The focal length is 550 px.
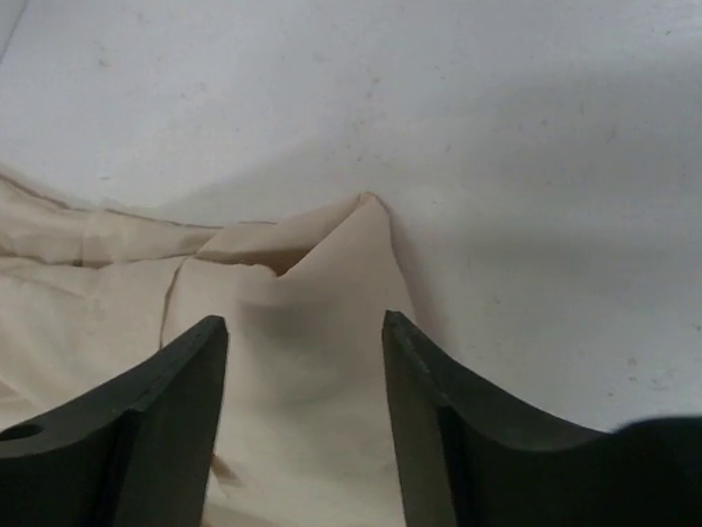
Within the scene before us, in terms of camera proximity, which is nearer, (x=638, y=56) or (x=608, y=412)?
(x=638, y=56)

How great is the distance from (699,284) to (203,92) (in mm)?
197

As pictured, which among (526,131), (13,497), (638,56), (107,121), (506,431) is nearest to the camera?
(13,497)

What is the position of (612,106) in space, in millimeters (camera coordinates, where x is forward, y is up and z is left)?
(145, 41, -68)

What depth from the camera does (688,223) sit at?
0.143 metres

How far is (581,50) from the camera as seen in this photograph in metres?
0.145

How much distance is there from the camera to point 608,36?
141 millimetres

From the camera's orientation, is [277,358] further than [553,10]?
Yes

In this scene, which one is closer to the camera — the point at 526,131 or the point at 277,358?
the point at 526,131

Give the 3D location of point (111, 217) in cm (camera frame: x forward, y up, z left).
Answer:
(30.3, 2.6, 13.5)

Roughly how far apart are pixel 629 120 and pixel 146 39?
8.27 inches

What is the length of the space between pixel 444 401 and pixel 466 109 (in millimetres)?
109

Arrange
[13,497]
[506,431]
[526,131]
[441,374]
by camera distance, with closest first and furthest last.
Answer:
1. [13,497]
2. [506,431]
3. [441,374]
4. [526,131]

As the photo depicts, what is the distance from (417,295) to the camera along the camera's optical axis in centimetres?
19.9

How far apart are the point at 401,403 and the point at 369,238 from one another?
8.8cm

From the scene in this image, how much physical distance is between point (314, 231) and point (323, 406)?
7.5 cm

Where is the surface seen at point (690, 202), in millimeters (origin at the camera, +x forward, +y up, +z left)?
(141, 15, -85)

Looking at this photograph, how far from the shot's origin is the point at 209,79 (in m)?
0.233

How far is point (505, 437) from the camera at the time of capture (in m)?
0.068

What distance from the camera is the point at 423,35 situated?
170 mm

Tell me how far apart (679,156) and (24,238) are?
1.258 ft

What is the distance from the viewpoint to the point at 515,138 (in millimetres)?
162

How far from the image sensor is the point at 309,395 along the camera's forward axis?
0.228 m
